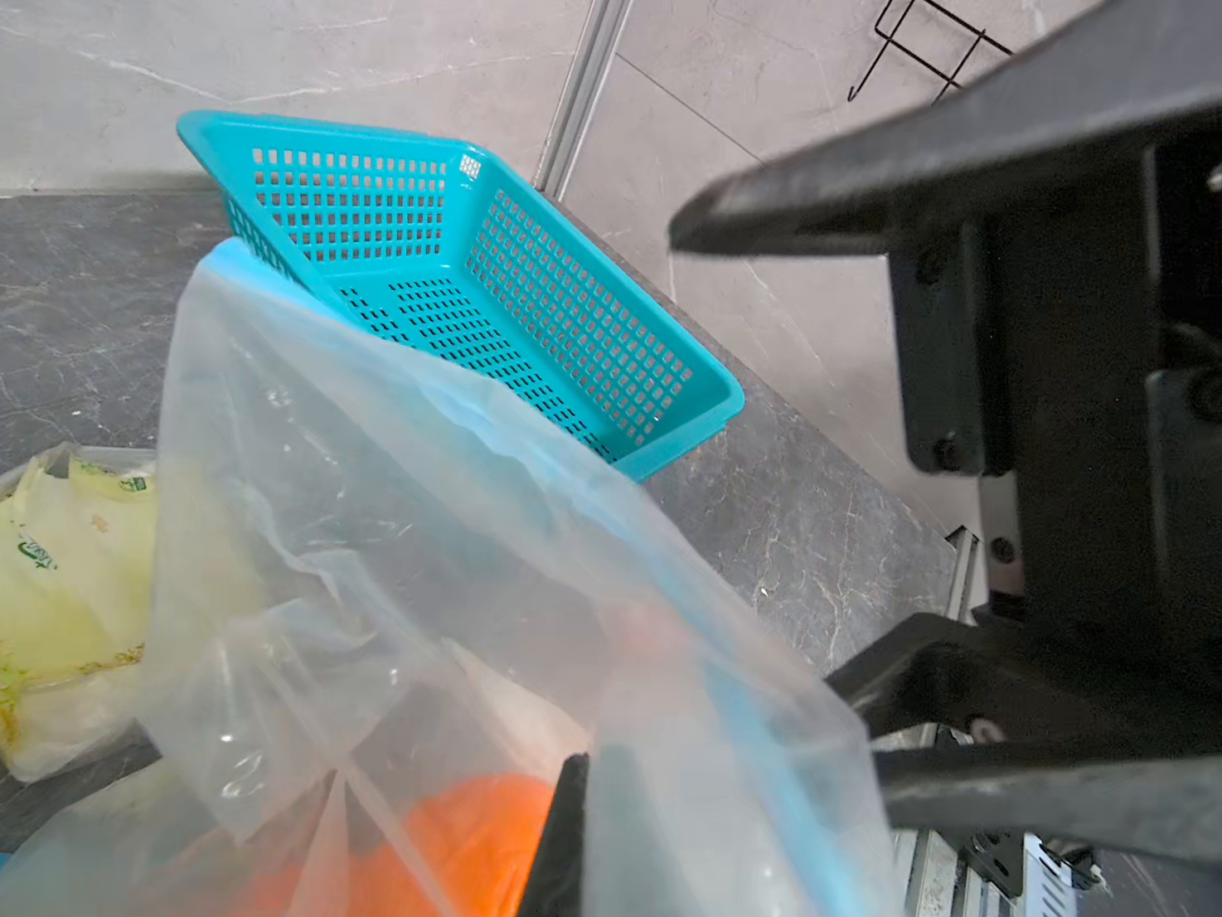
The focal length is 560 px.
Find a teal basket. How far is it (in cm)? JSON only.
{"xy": [492, 283], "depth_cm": 55.4}
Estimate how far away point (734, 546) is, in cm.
48.2
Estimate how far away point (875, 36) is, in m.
0.60
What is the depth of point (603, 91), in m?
0.79
